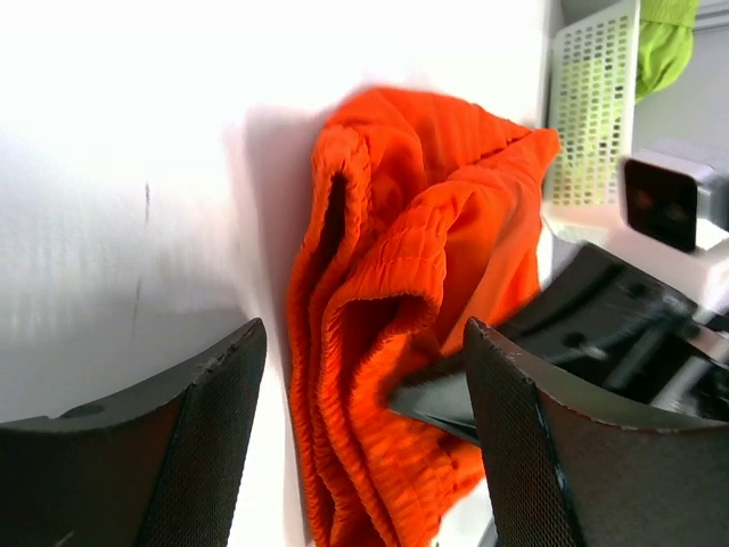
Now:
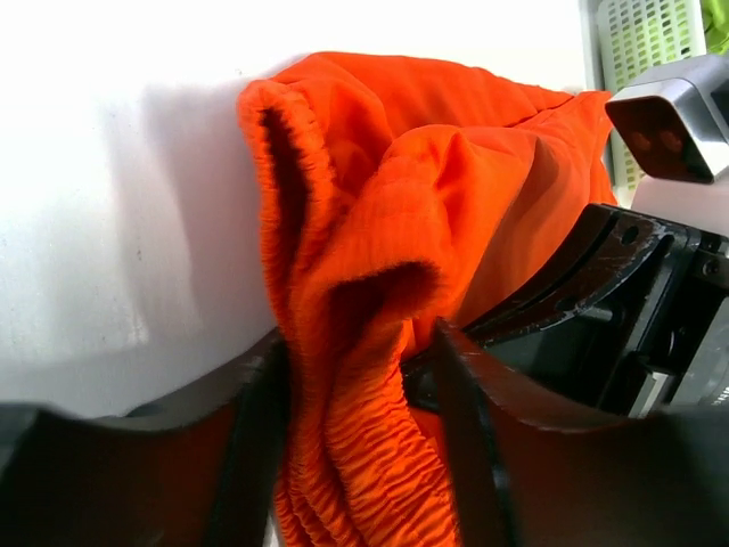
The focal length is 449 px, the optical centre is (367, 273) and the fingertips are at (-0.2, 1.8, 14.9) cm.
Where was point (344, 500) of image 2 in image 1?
[364, 463]
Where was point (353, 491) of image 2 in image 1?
[370, 457]
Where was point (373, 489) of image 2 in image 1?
[386, 458]
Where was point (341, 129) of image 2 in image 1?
[386, 166]
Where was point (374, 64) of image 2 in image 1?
[413, 101]
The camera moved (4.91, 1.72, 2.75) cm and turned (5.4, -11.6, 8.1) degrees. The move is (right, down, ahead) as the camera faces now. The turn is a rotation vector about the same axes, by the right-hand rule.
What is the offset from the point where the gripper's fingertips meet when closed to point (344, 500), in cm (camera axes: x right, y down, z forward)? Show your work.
In image 1: (364, 463)
Lens distortion: small
Corrected for the turn = (364, 463) rotated by (-5.4, 11.6, -8.1) degrees = (490, 513)
Disparity in x = 490 - 344 = 146 px
Pixels from centre = 490 - 367 = 123 px
Depth = (focal length × move right - pixels from centre × move ahead) / disparity = (449 × 4.91 - 123 × 2.75) / 146 = (2204.59 - 338.25) / 146 = 1866.34 / 146 = 12.8 cm
Right of the camera = (x - centre x) × depth / focal length = (344 - 367) × 12.8 / 449 = -0.7 cm
Down from the camera = (y - centre y) × depth / focal length = (500 - 273) × 12.8 / 449 = 6.5 cm
Offset = (right, down, depth) - fingertips = (-0.7, 6.5, 12.8) - (-0.2, 1.8, 14.9) = (-0.5, 4.7, -2.1) cm
Would closing now pinch that exact spot? no
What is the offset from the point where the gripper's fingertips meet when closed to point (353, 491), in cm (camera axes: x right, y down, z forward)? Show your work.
In image 1: (370, 457)
Lens distortion: small
Corrected for the turn = (370, 457) rotated by (-5.4, 11.6, -8.1) degrees = (496, 506)
Disparity in x = 496 - 353 = 143 px
Pixels from centre = 496 - 367 = 129 px
Depth = (focal length × move right - pixels from centre × move ahead) / disparity = (449 × 4.91 - 129 × 2.75) / 143 = (2204.59 - 354.75) / 143 = 1849.84 / 143 = 12.9 cm
Right of the camera = (x - centre x) × depth / focal length = (353 - 367) × 12.9 / 449 = -0.4 cm
Down from the camera = (y - centre y) × depth / focal length = (491 - 273) × 12.9 / 449 = 6.3 cm
Offset = (right, down, depth) - fingertips = (-0.4, 6.3, 12.9) - (-0.2, 1.8, 14.9) = (-0.2, 4.5, -2.0) cm
Would closing now pinch that exact spot? maybe
